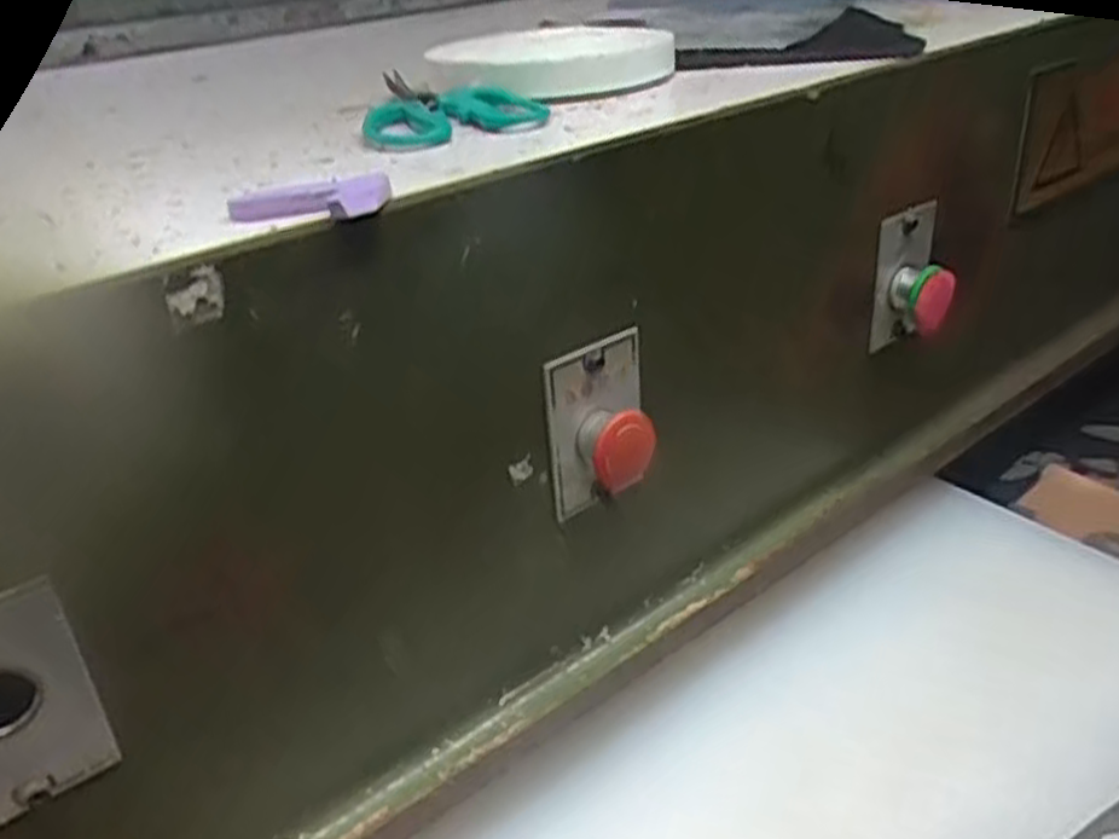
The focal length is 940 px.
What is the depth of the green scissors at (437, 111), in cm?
51.7
